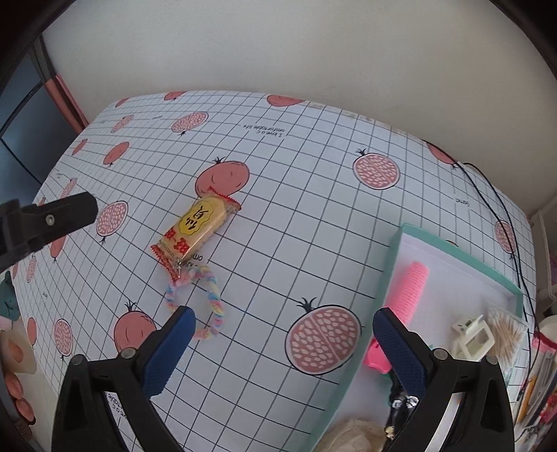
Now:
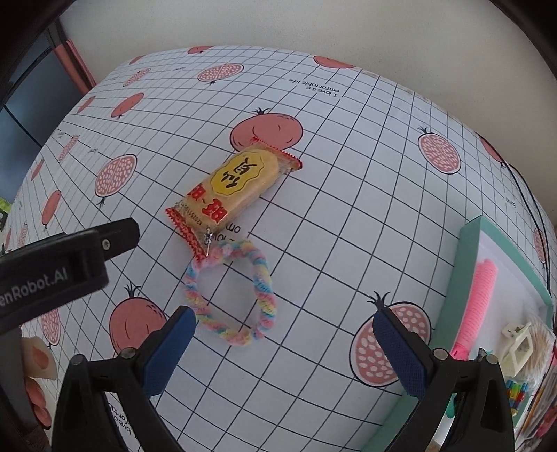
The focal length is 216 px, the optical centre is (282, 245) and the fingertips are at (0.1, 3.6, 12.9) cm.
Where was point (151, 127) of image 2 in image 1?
[137, 177]
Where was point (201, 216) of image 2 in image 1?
[173, 251]
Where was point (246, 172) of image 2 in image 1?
[201, 217]
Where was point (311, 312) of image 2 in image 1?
[252, 314]
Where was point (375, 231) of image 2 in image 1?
[303, 250]
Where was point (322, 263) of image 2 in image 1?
[259, 278]
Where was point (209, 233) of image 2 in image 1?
[178, 262]
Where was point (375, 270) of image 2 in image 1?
[302, 281]
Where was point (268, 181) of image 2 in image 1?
[218, 221]
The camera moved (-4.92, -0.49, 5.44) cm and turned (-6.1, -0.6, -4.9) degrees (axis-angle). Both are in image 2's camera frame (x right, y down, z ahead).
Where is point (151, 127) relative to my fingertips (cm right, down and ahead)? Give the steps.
Same point in image 1: (137, 177)
Lens distortion: too large to triangulate
Depth by eye ≈ 20.9 cm
Right of the camera ≈ -16.8 cm
Down from the camera ≈ -15.3 cm
From the fingertips = (right, down, depth) − fingertips = (-16.8, -15.3, 20.9) − (0.1, 3.6, 12.9) = (-16.9, -18.9, 8.0) cm
If I closed now, would that point be between the fingertips? no
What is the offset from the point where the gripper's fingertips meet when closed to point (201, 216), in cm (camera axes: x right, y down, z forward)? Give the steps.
Same point in image 1: (173, 251)
Lens distortion: too large to triangulate
Depth by eye ≈ 15.0 cm
Right of the camera ≈ -5.9 cm
Down from the camera ≈ -2.1 cm
From the fingertips = (right, down, depth) − fingertips = (-5.9, -2.1, 15.0) − (0.1, 3.6, 12.9) = (-6.0, -5.7, 2.1) cm
If I closed now, would that point be between the fingertips? no
